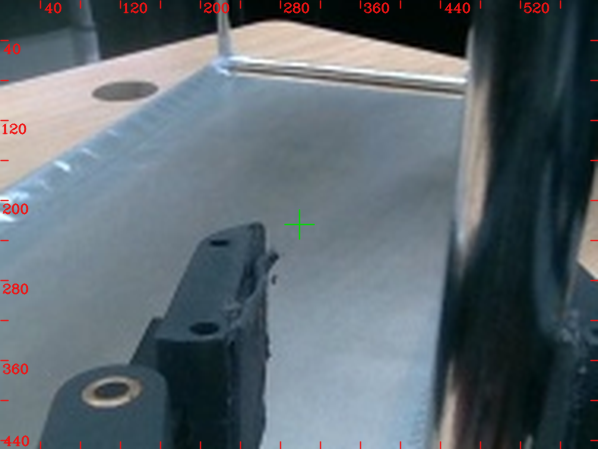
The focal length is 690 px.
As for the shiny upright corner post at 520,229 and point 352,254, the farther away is point 352,254.
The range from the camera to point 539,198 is 7 cm.
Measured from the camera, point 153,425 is 7 cm away.
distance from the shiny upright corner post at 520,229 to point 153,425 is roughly 4 cm
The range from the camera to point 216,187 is 39 cm.
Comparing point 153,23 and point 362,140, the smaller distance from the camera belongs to point 362,140.
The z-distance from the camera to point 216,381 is 8 cm.
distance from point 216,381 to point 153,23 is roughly 231 cm
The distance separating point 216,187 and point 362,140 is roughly 11 cm.
